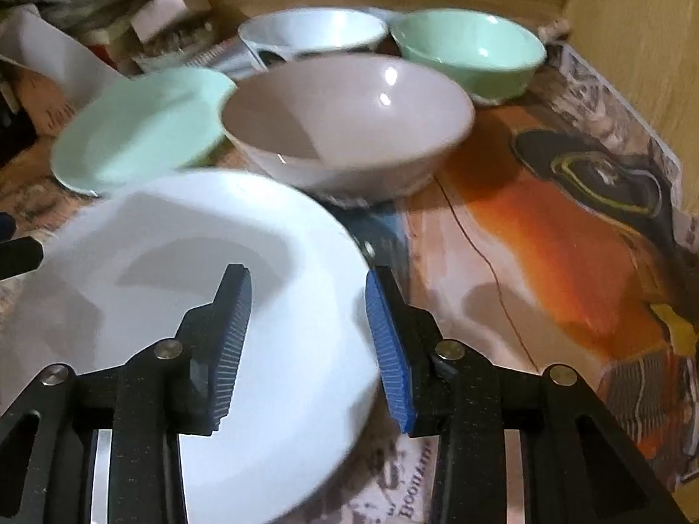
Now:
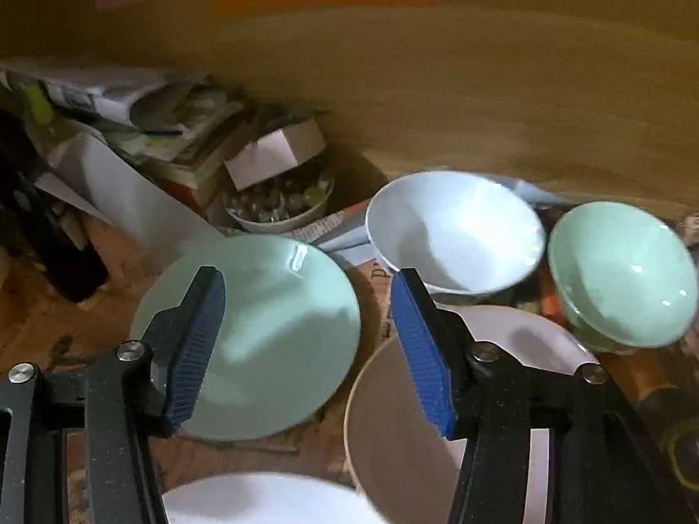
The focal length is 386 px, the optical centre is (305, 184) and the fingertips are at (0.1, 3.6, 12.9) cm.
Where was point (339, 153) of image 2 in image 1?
[222, 12]
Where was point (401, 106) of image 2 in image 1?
out of view
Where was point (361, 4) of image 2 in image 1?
out of view
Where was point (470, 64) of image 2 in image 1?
out of view
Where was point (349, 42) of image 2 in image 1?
out of view
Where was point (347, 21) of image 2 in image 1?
out of view
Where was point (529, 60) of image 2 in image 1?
out of view
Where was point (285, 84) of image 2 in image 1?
out of view
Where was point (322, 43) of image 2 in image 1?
out of view
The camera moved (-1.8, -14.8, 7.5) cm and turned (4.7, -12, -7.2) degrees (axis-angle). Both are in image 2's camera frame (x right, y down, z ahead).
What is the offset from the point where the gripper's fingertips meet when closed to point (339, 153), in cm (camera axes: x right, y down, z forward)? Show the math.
In image 1: (222, 12)
Lens distortion: too large to triangulate
Depth ≈ 38.0 cm
Right of the camera = (x − centre x) × depth ÷ focal length = (339 − 305) × 38.0 ÷ 386 = 3.3 cm
Down from the camera = (y − centre y) × depth ÷ focal length = (153 − 184) × 38.0 ÷ 386 = -3.1 cm
Offset = (right, down, depth) − fingertips = (3.3, -3.1, 38.0) − (0.1, 3.6, 12.9) = (3.2, -6.7, 25.1) cm
Between the fingers? no
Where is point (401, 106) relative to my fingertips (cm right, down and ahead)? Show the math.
In image 1: out of view, so can't triangulate
Depth ≈ 32.5 cm
Right of the camera ≈ 8.4 cm
Down from the camera ≈ -6.8 cm
Offset = (right, down, depth) − fingertips = (8.4, -6.8, 32.5) − (0.1, 3.6, 12.9) = (8.3, -10.4, 19.6) cm
Between the fingers? no
